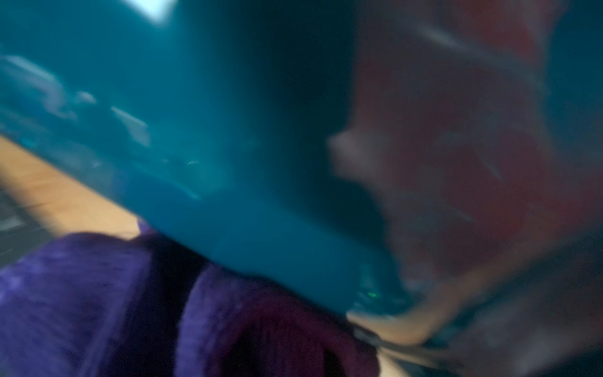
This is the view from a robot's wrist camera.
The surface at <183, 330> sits 5 centimeters from the camera.
